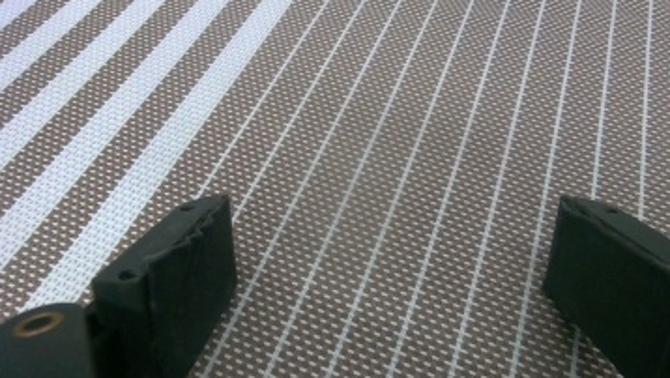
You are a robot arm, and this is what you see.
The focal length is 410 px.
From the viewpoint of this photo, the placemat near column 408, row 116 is 5.0 in away.
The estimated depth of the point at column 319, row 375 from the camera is 3.6 in.
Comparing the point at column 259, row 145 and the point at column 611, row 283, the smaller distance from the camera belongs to the point at column 611, row 283.
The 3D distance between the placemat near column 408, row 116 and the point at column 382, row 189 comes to 1.1 in.
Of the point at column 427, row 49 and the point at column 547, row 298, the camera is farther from the point at column 427, row 49.
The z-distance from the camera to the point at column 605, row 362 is 3.4 in.
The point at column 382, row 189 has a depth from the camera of 4.5 in.
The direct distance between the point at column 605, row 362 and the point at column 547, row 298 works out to 0.7 in.
